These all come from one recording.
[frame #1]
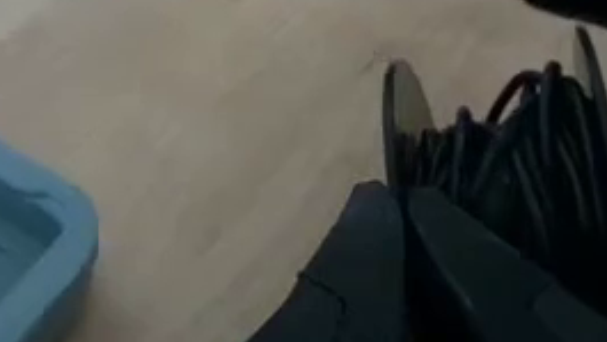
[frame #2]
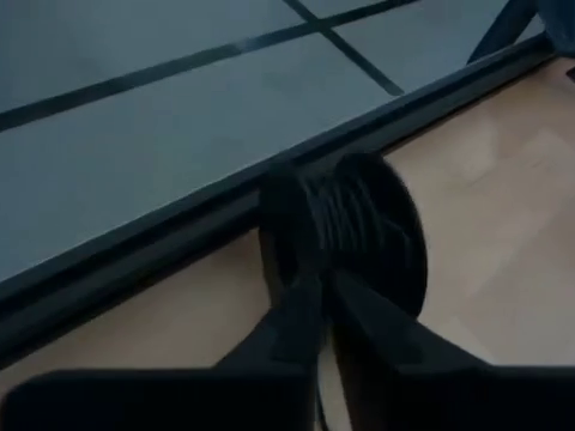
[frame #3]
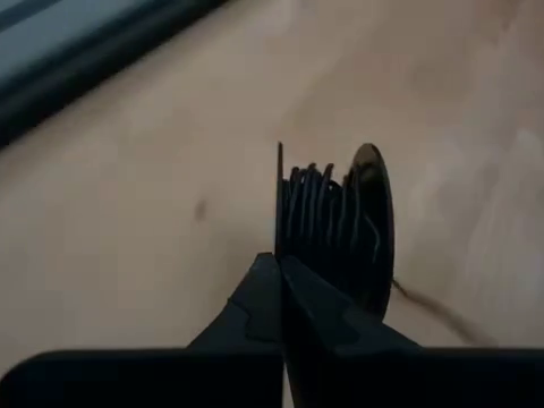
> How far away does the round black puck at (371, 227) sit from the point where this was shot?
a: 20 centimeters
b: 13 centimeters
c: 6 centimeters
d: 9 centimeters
b
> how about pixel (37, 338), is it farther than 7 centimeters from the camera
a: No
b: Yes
b
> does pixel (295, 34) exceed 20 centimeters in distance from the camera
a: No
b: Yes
b
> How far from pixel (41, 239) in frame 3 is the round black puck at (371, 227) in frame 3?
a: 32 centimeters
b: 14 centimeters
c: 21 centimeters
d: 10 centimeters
b
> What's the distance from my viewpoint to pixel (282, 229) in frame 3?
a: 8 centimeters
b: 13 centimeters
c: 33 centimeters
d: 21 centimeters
b
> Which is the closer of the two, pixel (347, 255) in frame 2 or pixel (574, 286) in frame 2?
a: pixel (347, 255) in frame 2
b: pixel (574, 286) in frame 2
a
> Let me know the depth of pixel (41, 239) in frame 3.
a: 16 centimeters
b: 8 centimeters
a
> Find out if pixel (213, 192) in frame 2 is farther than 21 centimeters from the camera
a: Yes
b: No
b
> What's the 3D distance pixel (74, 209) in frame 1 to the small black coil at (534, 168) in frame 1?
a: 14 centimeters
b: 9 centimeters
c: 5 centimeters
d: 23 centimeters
b
